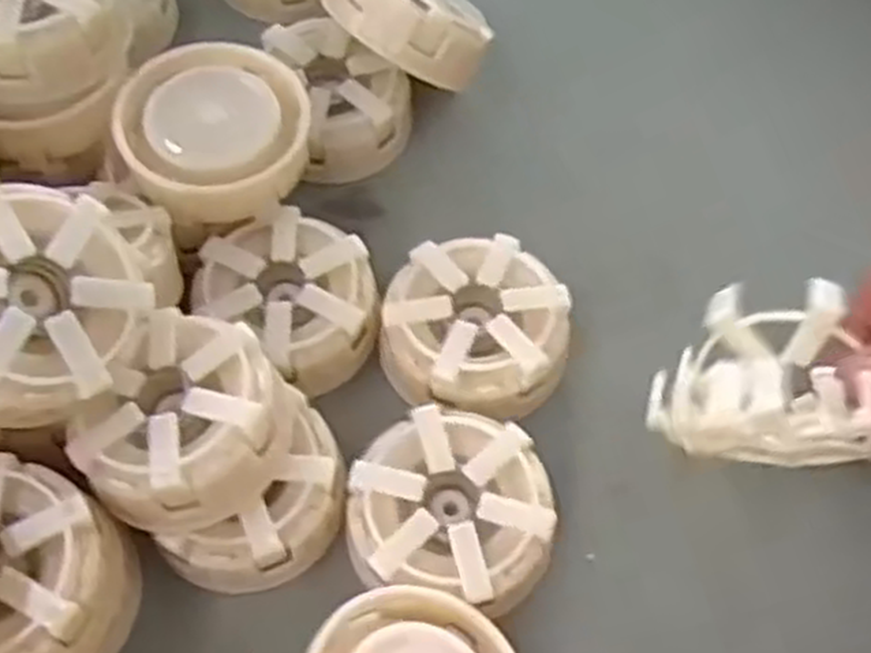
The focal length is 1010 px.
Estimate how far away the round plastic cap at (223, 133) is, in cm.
33.9
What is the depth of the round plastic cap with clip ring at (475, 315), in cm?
33.8
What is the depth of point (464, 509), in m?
0.29
